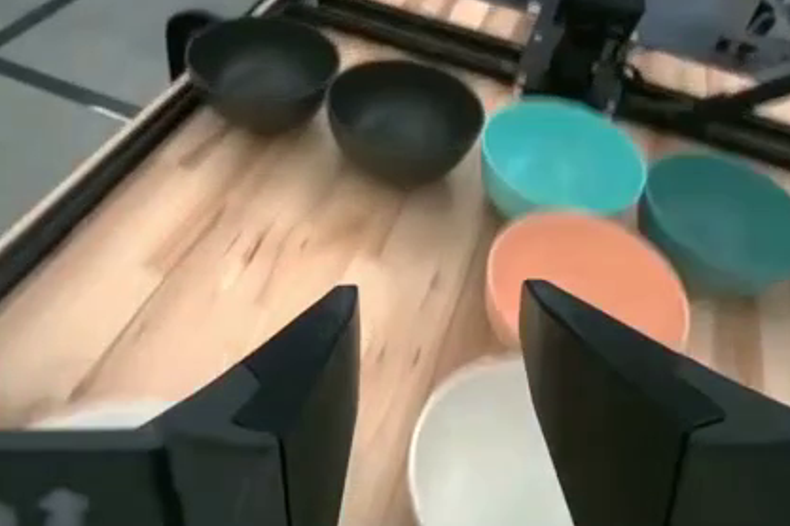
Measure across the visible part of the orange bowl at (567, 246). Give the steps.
Real span ≈ 14.6 cm
Opposite edges: (488, 277), (681, 282)
Span in the image = √((681 − 488)² + (282 − 277)²) = 193 px
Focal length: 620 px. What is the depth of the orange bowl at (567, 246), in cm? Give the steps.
Distance from the camera = focal length × real span / span in the image = 620 × 14.6 / 193 = 46.9 cm
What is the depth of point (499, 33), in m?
0.835
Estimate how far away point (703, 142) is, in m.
0.710
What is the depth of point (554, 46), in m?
0.714
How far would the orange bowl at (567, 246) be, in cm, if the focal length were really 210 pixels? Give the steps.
Distance from the camera = focal length × real span / span in the image = 210 × 14.6 / 193 = 15.9 cm
